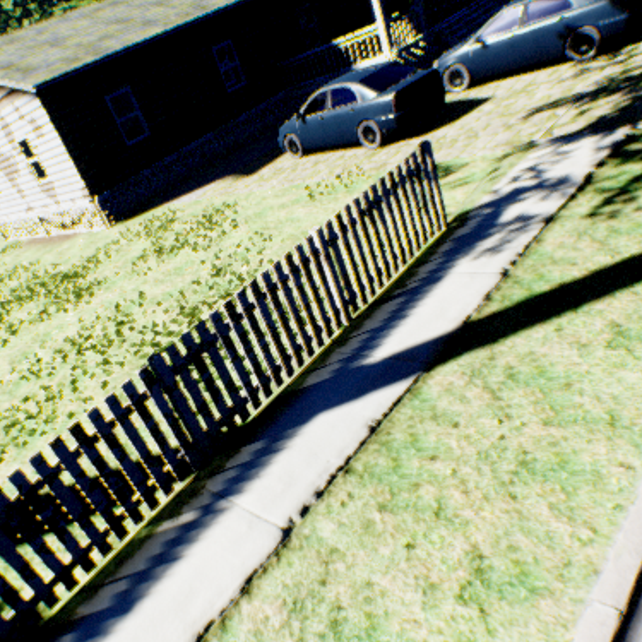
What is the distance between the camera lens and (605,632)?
3.02 m

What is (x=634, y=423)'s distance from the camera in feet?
13.8

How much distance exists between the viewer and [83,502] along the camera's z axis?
17.8 ft

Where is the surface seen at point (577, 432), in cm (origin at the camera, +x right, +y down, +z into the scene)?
(184, 84, 428)

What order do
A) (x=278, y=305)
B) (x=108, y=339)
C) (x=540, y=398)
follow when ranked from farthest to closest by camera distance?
(x=108, y=339)
(x=278, y=305)
(x=540, y=398)

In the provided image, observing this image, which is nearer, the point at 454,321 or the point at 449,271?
the point at 454,321

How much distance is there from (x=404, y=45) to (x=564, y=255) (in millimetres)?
16640

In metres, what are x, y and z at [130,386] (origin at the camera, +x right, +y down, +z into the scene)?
(-1.70, 0.58, 4.64)

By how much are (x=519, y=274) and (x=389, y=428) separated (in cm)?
266

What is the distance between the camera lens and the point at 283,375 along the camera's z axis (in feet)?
21.0

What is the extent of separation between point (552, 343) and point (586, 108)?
7.46 metres

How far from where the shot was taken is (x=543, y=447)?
167 inches

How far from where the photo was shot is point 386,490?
4.29 metres

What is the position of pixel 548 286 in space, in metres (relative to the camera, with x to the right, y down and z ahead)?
(2.28, -0.32, 6.12)

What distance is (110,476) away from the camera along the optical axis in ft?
14.9

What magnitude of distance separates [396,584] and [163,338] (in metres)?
5.97

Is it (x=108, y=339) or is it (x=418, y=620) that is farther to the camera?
(x=108, y=339)

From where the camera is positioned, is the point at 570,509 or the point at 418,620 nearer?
the point at 418,620

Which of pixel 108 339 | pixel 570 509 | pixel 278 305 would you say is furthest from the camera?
pixel 108 339

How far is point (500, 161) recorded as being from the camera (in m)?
10.2

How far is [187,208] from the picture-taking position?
634 inches

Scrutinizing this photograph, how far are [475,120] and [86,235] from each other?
12.6m

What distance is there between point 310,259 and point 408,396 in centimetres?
202
